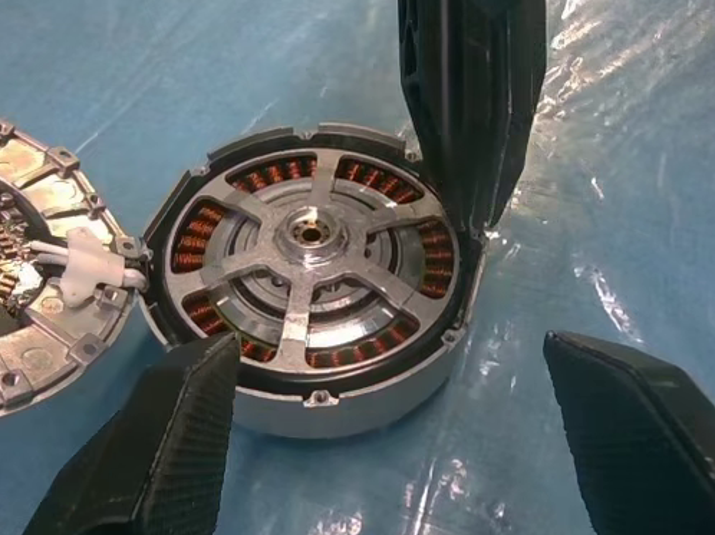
| real distance the spot at 326,446 to the spot at 463,461 | 3.8 cm. |
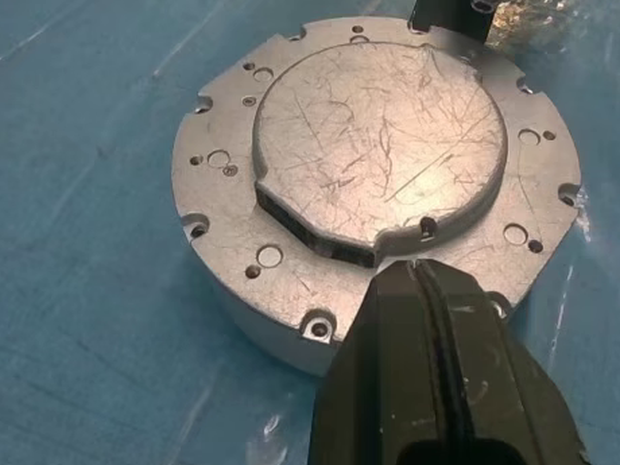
| real distance the spot at 233,357 to the spot at 485,417 | 9.2 cm. |
